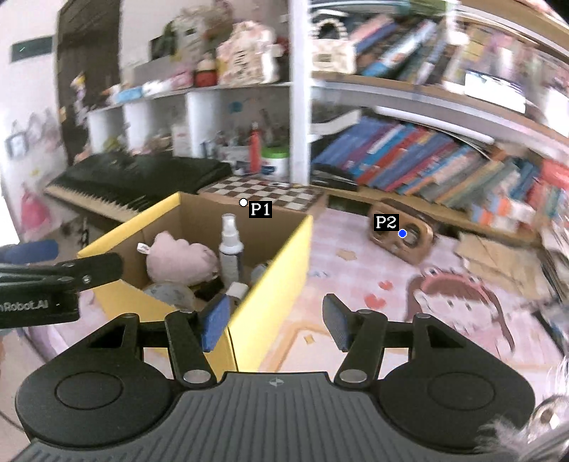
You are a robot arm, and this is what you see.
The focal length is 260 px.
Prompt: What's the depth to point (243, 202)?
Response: 57.9 cm

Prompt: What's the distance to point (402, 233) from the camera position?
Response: 44.1 cm

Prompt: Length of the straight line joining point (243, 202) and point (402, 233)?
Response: 33.6 cm

